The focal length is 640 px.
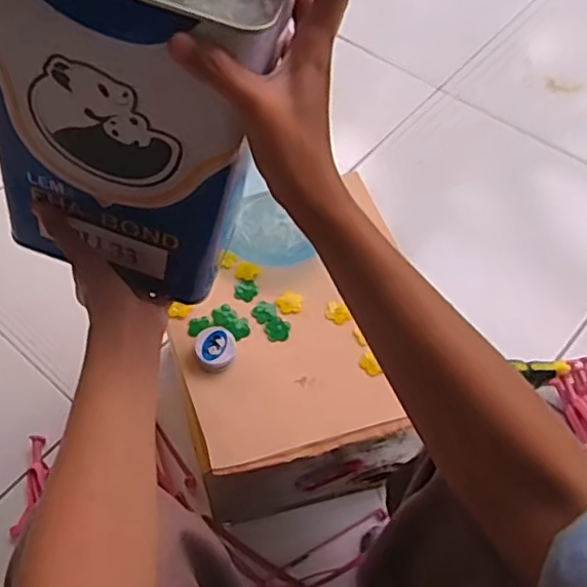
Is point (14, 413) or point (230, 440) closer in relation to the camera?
point (230, 440)

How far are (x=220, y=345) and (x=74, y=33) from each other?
0.303 meters

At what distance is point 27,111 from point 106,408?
186 mm

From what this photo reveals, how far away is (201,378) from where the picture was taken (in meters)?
0.565

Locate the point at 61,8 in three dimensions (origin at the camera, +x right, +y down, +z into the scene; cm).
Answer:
(-11.9, -14.4, 32.1)

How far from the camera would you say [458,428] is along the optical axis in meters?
0.349

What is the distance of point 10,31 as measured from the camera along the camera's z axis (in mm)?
337

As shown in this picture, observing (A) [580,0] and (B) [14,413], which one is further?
(A) [580,0]

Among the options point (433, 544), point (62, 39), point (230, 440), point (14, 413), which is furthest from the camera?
point (14, 413)

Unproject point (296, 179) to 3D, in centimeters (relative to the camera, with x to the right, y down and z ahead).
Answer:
(-0.1, -6.0, 34.8)

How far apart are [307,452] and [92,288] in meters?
0.228

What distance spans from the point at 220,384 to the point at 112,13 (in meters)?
0.332

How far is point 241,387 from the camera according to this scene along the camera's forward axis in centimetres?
56.6

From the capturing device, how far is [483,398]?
34.4cm

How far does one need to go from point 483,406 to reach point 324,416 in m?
0.222

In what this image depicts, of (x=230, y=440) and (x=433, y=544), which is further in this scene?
(x=230, y=440)

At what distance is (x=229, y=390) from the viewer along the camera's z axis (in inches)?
22.18

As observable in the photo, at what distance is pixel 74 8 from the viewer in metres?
0.321

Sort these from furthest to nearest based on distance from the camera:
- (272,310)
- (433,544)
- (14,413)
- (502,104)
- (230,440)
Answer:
(502,104) > (14,413) > (272,310) > (230,440) > (433,544)

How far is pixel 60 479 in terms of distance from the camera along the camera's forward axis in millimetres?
312

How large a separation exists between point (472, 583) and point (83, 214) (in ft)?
1.130

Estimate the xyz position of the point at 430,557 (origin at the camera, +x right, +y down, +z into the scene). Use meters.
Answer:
(0.083, 0.166, 0.408)

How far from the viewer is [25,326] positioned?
2.791 feet
